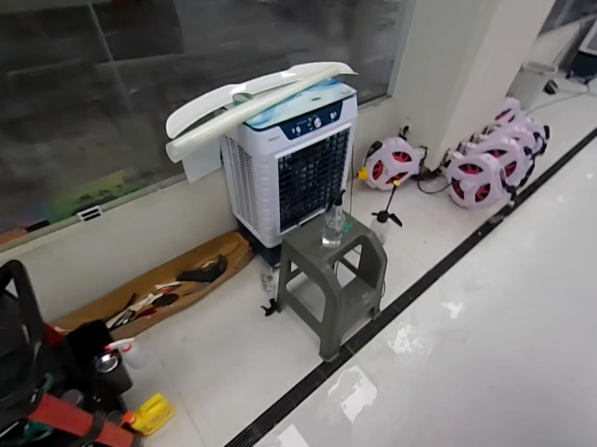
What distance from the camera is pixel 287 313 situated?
70.04 inches

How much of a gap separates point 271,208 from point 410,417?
1.283m

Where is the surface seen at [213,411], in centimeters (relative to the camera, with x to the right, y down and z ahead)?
(-41.4, 92.2, 145.8)

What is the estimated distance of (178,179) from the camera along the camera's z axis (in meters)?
1.650

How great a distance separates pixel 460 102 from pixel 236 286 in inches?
80.92

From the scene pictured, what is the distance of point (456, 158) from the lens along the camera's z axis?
245.7 centimetres

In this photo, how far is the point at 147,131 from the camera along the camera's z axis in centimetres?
198.6

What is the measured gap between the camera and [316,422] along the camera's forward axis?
142.6 cm

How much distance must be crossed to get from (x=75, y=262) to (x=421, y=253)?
206.0 cm

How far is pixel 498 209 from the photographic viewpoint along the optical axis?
230.9 centimetres

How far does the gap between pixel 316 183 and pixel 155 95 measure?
3.860ft

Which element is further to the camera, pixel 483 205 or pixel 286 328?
pixel 483 205

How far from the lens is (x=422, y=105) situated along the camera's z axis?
2.419 metres

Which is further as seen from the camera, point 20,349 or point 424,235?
point 424,235

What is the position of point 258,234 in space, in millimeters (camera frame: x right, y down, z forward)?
(-228, 63, 1719)

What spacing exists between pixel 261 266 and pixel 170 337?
65.4cm

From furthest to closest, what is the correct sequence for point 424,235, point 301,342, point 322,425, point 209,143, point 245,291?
point 424,235
point 245,291
point 301,342
point 322,425
point 209,143

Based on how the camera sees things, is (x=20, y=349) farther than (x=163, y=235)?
No

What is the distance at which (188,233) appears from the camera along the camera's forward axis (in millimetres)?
1903

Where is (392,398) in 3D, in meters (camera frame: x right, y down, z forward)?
(0.497, 0.922, 1.564)

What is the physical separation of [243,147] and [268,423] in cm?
128.7

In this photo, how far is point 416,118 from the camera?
2.469 metres

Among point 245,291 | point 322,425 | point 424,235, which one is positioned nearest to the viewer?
point 322,425
